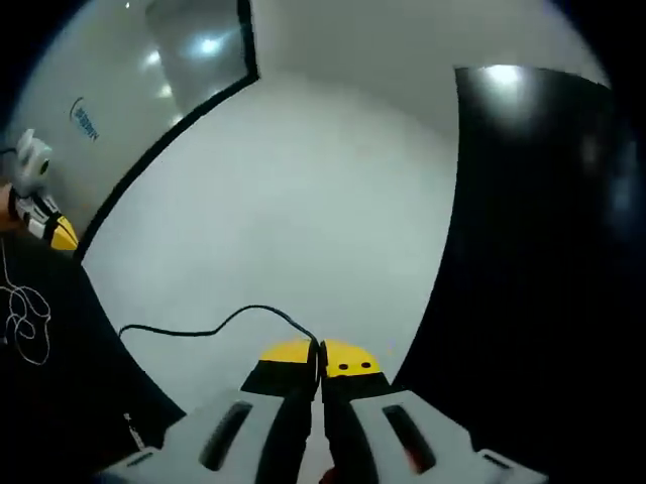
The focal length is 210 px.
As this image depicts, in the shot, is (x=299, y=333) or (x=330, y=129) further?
(x=330, y=129)

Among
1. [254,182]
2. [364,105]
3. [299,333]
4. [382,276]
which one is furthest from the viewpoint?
[364,105]

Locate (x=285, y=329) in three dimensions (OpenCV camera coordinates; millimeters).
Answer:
(-106, 262, 595)

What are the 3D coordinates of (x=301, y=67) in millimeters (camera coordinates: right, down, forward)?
(-126, -1136, 1041)

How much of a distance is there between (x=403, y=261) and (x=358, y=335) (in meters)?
0.30

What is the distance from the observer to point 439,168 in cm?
91.7

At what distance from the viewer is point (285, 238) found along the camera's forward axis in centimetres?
70.5

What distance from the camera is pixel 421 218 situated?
78.9cm

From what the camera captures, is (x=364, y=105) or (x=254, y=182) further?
(x=364, y=105)

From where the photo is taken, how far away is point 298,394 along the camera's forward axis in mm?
58

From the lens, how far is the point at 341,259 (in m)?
0.70

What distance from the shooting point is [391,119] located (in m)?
1.02

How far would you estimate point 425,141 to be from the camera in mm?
986

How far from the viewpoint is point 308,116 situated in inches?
37.80

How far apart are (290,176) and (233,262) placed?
1.277 feet

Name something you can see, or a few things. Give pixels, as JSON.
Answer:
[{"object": "thin black wire", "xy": [202, 334]}]

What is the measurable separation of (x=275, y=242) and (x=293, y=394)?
0.66m

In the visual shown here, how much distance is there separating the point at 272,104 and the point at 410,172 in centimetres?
82.3
